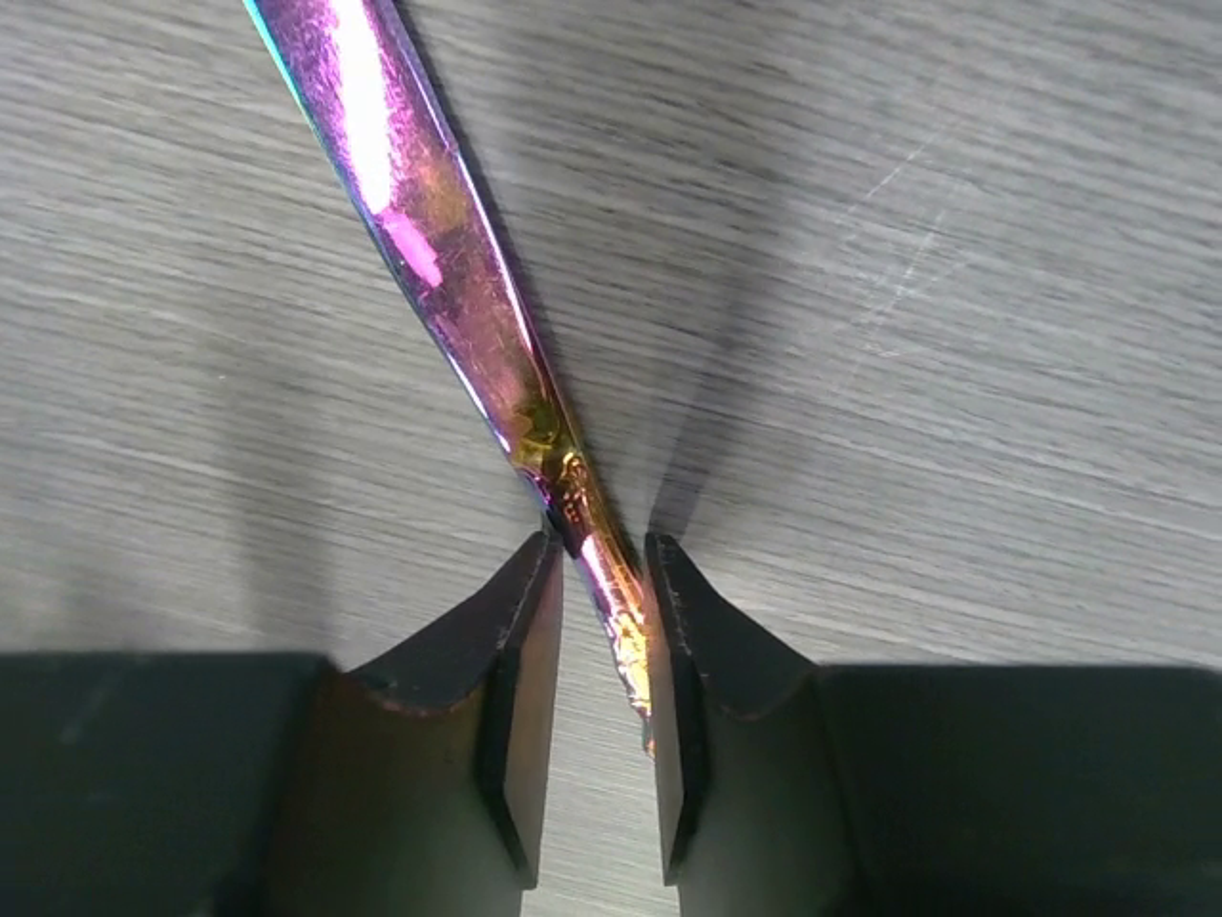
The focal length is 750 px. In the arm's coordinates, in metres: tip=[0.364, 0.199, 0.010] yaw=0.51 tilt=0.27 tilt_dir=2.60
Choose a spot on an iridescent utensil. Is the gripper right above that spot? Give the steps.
Iridescent utensil: pixel (346, 56)
Where the gripper would land: (599, 548)
Gap right in the picture ≈ -0.033 m
Gap up in the picture ≈ 0.087 m
Picture right, in the arm's axes = (cos(yaw), sin(yaw)) = (cos(0.51), sin(0.51)) = (0.873, 0.488)
Picture up, in the arm's axes = (-sin(yaw), cos(yaw)) = (-0.488, 0.873)
Move = gap right * picture right + gap up * picture up = -0.033 * (0.873, 0.488) + 0.087 * (-0.488, 0.873) = (-0.071, 0.060) m
Goal = tip + move = (0.364, 0.199) + (-0.071, 0.060) = (0.293, 0.259) m
Length of the move = sqrt((-0.071)^2 + 0.060^2) = 0.093 m
Lined up (within 0.02 m)? 0.093 >= 0.02, so no
